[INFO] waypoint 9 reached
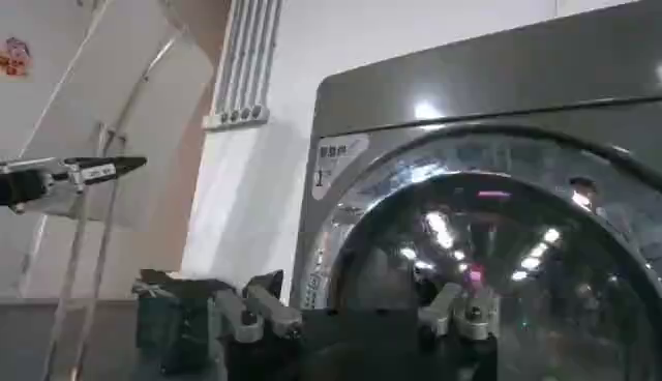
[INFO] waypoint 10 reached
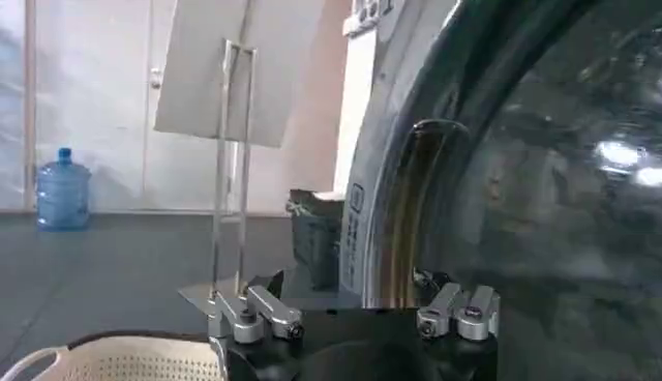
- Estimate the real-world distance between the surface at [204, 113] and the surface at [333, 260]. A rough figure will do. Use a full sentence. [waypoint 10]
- From the surface at [204, 113] to the surface at [333, 260] it is 75 cm.
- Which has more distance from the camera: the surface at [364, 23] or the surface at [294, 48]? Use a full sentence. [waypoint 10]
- Between the surface at [294, 48] and the surface at [364, 23], the more distant from the lens is the surface at [364, 23].
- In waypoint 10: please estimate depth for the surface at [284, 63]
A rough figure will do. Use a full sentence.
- The estimated depth of the surface at [284, 63] from the camera is 141 cm.
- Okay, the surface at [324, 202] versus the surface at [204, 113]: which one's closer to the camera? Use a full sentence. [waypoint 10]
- Looking at the surface at [324, 202] and the surface at [204, 113], what sits nearer the lens is the surface at [204, 113].
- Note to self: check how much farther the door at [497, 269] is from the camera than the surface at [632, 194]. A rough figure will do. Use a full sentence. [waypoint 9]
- Depth-wise, the door at [497, 269] exceeds the surface at [632, 194] by 9 cm.
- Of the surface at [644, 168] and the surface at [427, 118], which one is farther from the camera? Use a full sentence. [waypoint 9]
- Out of the surface at [427, 118] and the surface at [644, 168], the one further from the camera is the surface at [427, 118].
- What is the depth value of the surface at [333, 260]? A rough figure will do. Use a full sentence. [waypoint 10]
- In camera coordinates, the surface at [333, 260] has a depth of 139 cm.
